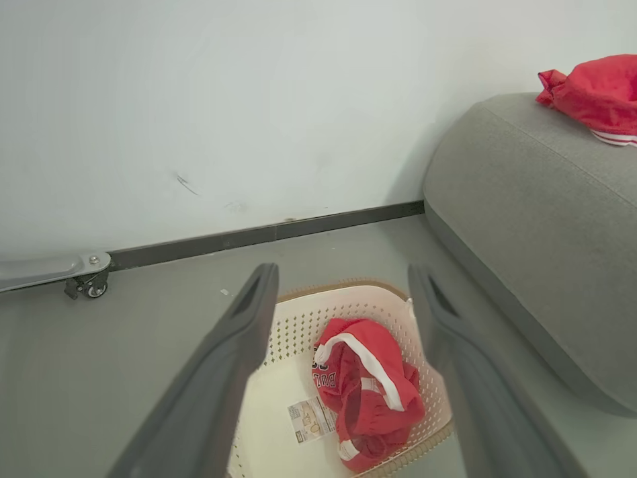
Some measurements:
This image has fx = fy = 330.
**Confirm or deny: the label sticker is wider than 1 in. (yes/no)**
Yes

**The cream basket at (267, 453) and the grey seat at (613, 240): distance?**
21.2 in

